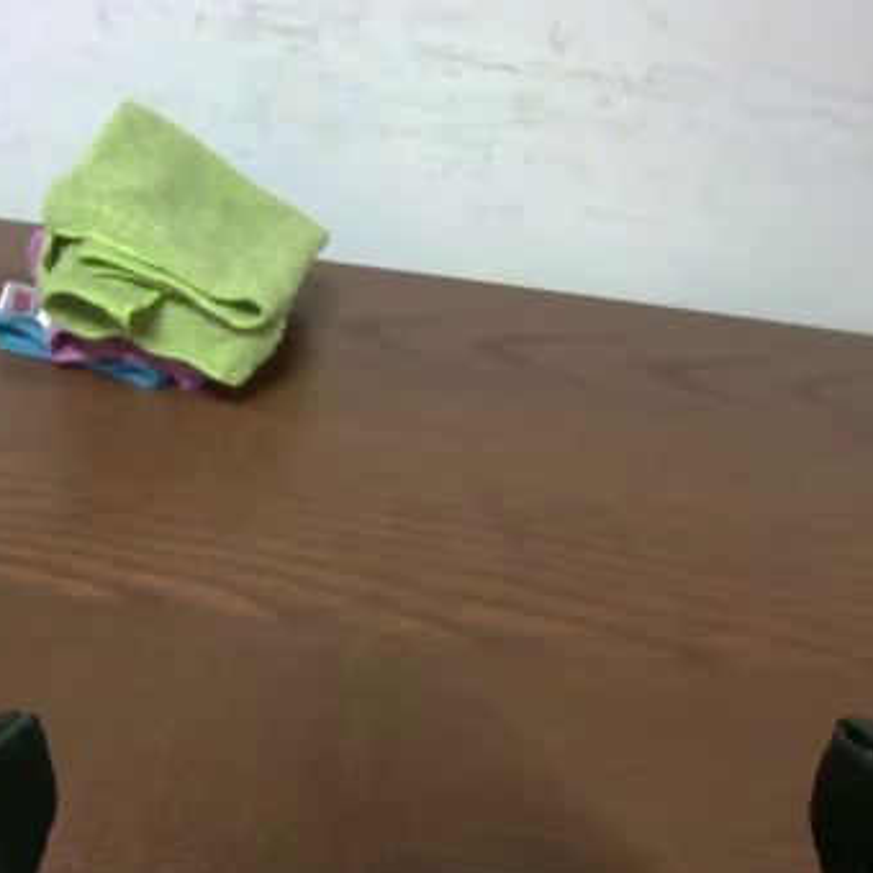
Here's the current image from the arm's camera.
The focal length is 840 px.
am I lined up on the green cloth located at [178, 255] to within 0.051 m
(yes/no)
no
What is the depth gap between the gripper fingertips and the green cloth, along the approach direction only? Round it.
About 0.34 m along the axis.
